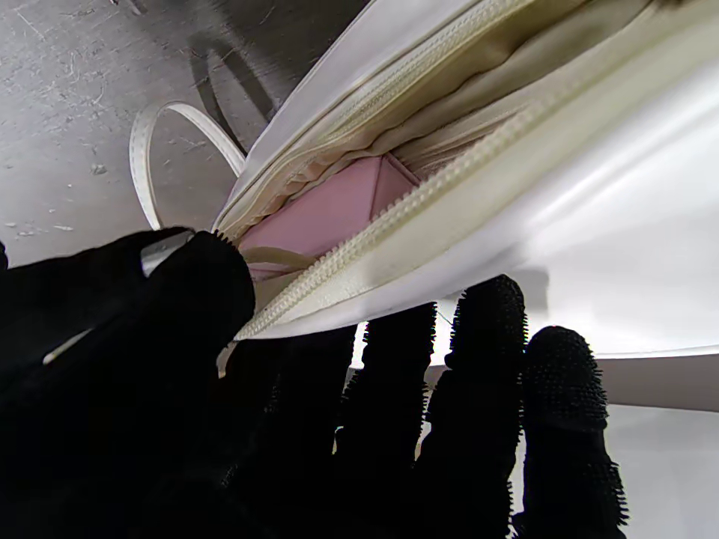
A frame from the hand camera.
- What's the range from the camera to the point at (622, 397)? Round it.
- About 42 cm
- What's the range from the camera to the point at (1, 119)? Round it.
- About 29 cm
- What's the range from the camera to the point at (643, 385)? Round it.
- About 39 cm
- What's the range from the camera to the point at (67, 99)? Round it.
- About 26 cm
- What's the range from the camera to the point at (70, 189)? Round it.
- About 34 cm
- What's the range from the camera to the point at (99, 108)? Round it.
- About 26 cm
